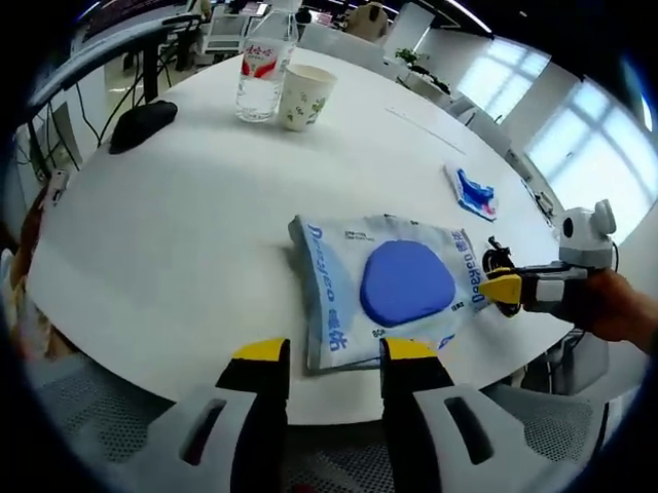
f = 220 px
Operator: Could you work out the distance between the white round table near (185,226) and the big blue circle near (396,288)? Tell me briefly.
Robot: Approximately 0.173 meters.
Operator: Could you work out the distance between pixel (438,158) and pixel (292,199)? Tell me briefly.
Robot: Approximately 0.353 meters.
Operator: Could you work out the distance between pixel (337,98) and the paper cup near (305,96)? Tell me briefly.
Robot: Approximately 0.225 meters.
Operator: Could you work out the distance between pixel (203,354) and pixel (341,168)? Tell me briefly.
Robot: Approximately 0.224 meters.
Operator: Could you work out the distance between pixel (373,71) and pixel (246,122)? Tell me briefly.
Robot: Approximately 3.130 meters.
